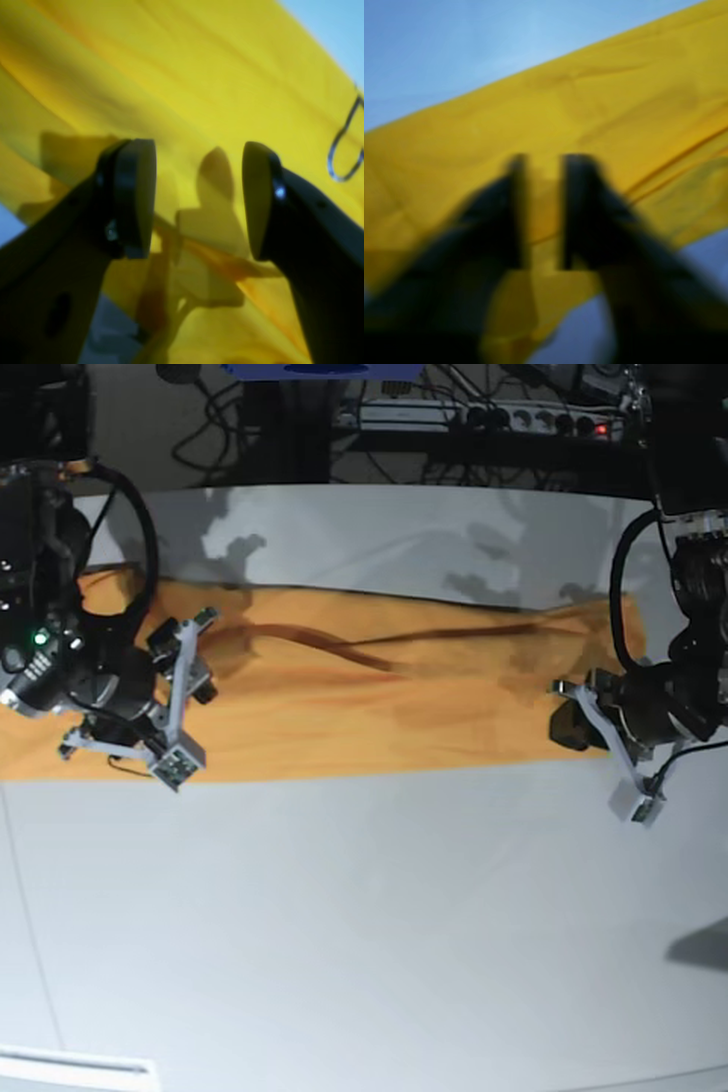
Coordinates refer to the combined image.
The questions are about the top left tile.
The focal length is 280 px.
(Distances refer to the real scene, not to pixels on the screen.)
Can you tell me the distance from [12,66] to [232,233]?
0.154 m

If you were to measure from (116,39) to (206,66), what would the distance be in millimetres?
51

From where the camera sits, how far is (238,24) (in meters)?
0.150

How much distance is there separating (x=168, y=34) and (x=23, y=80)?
0.083 metres

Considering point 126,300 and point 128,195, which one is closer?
point 128,195

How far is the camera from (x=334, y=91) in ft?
0.514

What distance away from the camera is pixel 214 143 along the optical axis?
16.0 cm

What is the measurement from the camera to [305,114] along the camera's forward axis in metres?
0.159

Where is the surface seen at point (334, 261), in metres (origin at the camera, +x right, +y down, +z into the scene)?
(0.035, 0.018, 0.062)

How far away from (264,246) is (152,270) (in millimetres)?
97

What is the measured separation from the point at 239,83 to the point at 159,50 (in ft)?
0.160

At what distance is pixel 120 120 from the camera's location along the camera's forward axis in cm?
15.8

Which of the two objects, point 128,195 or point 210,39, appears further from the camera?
point 210,39

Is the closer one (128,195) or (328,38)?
(128,195)

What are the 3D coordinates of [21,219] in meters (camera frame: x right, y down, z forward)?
(-0.094, 0.022, 0.168)

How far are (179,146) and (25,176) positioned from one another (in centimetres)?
9.0

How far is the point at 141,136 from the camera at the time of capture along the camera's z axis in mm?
159

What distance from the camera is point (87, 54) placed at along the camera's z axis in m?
0.153

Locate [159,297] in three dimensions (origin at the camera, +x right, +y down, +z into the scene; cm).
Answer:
(-1.3, 7.0, 16.9)

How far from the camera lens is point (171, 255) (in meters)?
0.167

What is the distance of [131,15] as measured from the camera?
0.152 metres
